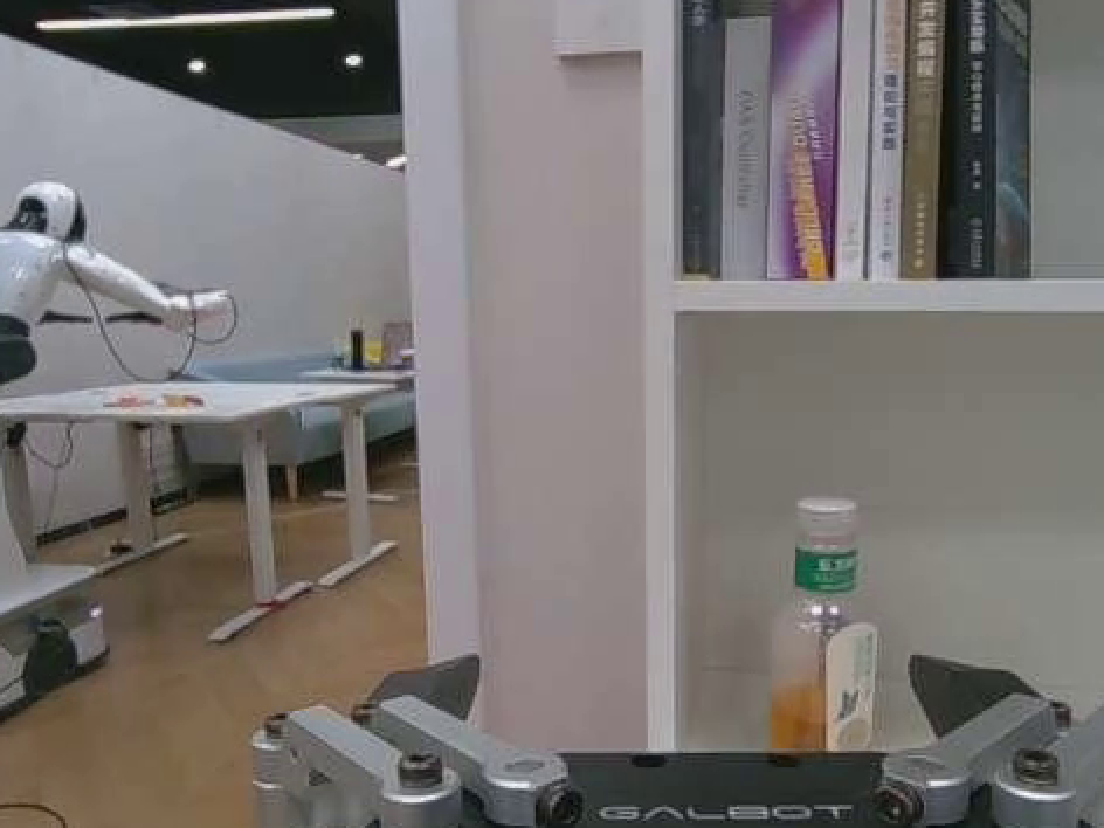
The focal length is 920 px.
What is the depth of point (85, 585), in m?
2.759
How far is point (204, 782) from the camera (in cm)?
213.0
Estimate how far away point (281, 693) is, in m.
2.593
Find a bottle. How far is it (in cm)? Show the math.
Position in the image: (824, 649)
Opposite edges: (775, 623), (871, 626)
Apparent size = √((871 - 775)² + (626 - 623)²) = 96 px
True size ≈ 6.1 cm
Distance from the camera = focal length · true size / apparent size = 920 · 6.1 / 96 = 58.5 cm
